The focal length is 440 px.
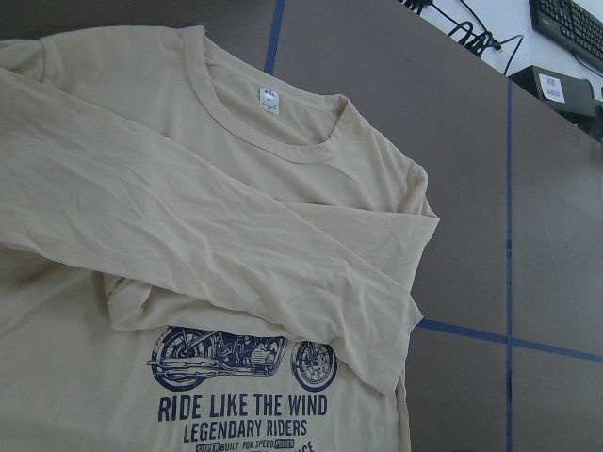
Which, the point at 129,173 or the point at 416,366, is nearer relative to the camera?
the point at 129,173

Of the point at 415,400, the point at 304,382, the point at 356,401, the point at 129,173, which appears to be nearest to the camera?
the point at 129,173

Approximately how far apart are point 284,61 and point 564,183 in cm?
54.5

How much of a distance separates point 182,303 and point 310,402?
0.494 feet

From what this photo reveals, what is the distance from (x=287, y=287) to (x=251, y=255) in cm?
4.5

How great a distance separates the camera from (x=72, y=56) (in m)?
0.333

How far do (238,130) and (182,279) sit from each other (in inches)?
5.87

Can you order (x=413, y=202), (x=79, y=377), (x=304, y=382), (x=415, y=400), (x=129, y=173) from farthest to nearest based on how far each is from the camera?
(x=413, y=202), (x=415, y=400), (x=304, y=382), (x=129, y=173), (x=79, y=377)

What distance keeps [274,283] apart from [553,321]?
1.554ft

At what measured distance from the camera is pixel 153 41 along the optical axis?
0.371m

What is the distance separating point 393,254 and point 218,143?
21.6 centimetres

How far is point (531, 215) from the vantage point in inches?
25.79

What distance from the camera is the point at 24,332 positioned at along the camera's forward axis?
284 millimetres

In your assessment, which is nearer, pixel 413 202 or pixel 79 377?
pixel 79 377

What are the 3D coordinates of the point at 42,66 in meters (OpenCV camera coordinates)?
(-0.191, -0.119, 0.321)

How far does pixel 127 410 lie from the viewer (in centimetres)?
30.9

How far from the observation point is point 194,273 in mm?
343

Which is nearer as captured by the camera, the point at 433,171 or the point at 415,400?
the point at 415,400

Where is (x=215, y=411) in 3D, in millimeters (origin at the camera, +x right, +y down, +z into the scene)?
(-68, 143, 343)

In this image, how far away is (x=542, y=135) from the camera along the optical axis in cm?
71.5

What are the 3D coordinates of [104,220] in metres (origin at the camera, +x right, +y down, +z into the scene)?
(-0.143, -0.006, 0.317)

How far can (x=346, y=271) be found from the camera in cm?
43.7

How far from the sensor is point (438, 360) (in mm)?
496
